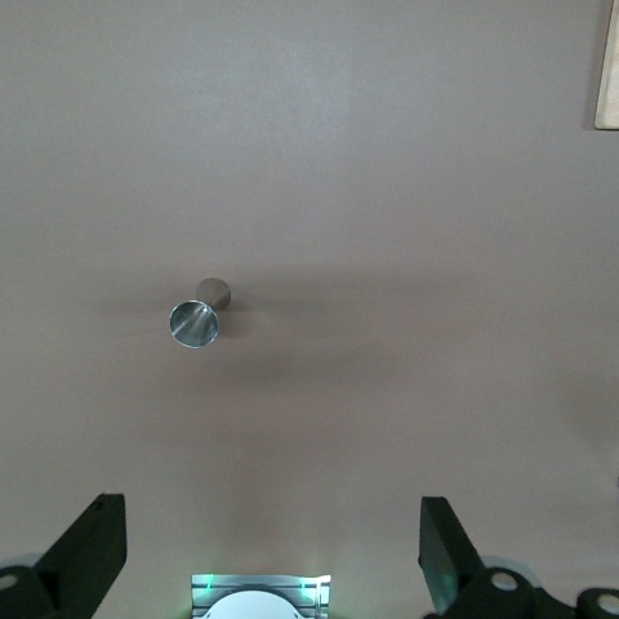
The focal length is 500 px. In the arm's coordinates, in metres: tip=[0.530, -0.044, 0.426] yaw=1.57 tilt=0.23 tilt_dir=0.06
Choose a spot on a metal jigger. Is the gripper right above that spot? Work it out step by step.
Metal jigger: at (195, 323)
Going straight down, the gripper lands at: (292, 253)
Error right in the picture ≈ -0.092 m
Error up in the picture ≈ -0.042 m
Picture right, in the arm's axes = (cos(yaw), sin(yaw)) = (cos(1.57), sin(1.57)) = (0.001, 1.000)
Picture up, in the arm's axes = (-sin(yaw), cos(yaw)) = (-1.000, 0.001)
Move = error right × picture right + error up × picture up = -0.092 × (0.001, 1.000) + (-0.042) × (-1.000, 0.001) = (0.042, -0.092) m
Target = tip + move = (0.530, -0.044) + (0.042, -0.092) = (0.572, -0.136) m
Length of the move = √(0.042² + (-0.092)²) = 0.101 m
Lined up (within 0.02 m)? 0.101 ≥ 0.02, so no
